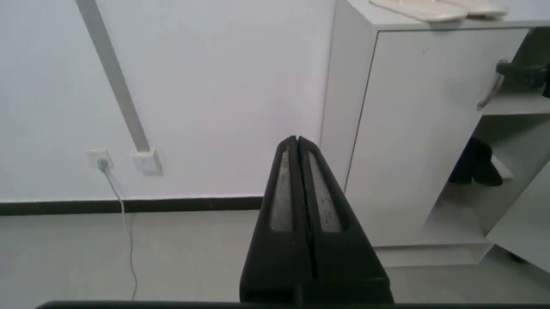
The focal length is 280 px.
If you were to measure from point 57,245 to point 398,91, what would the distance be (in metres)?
1.03

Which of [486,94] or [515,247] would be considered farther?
[515,247]

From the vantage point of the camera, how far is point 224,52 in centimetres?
62.9

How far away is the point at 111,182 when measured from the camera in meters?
0.85

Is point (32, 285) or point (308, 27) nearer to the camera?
point (308, 27)

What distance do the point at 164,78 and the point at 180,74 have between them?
0.04m

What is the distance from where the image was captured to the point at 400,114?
1.531ft

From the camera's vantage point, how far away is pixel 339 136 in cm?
58.6

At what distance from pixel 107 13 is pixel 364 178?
2.047ft

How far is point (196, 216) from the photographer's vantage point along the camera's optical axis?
92.7 centimetres

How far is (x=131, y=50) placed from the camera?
61.4 cm

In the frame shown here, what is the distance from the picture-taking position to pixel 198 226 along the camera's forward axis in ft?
2.96

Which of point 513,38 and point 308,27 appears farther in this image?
point 308,27

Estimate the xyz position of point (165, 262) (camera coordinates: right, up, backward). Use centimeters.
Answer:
(-31.7, -30.9, -81.9)

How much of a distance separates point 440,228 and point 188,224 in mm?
748

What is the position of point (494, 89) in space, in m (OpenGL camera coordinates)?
(0.359, 0.110, -0.443)

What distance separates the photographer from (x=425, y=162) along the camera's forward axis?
1.784 ft
